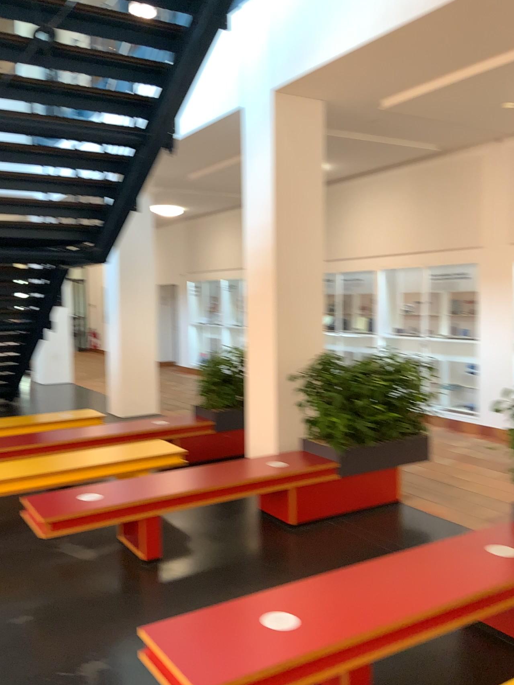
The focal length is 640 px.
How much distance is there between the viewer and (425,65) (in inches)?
182

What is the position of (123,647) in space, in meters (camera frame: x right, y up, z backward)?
(-0.66, -1.51, -3.19)

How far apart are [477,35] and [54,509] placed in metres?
4.18

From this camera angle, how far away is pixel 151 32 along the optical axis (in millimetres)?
4514

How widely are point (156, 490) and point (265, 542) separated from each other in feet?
2.92

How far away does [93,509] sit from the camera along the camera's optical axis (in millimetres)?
4079

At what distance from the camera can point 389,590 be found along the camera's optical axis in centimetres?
280

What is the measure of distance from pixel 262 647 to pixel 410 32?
12.9ft

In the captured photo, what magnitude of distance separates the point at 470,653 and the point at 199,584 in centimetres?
156

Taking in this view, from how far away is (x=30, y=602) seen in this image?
365cm

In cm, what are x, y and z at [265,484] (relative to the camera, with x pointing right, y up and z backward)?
(6, -101, -457)

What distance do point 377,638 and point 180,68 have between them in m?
3.97

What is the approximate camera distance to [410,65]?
15.2 feet

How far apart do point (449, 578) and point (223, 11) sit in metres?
3.78

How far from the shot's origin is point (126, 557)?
430 centimetres

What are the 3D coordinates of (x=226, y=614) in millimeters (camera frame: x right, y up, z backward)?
(-124, -1096, -2607)

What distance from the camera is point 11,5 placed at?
3998 mm

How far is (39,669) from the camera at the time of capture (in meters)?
3.01
